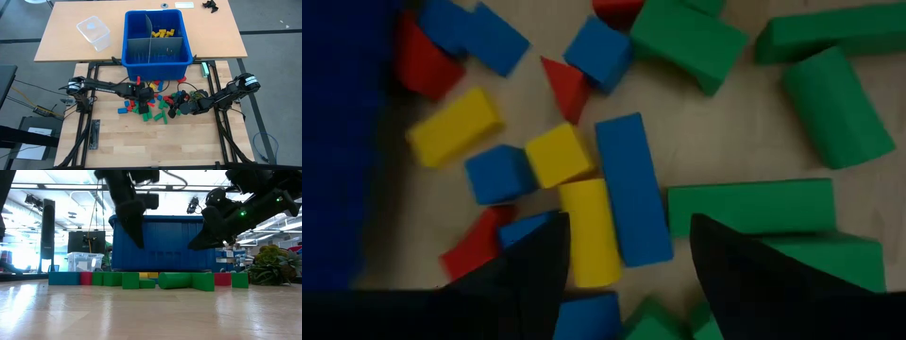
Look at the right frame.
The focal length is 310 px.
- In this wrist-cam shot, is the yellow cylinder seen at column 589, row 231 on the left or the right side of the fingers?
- Confirmed: left.
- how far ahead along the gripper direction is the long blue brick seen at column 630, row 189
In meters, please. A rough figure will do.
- Close to 0.07 m.
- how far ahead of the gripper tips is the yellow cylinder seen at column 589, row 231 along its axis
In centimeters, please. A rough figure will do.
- Roughly 5 cm ahead of the tips.
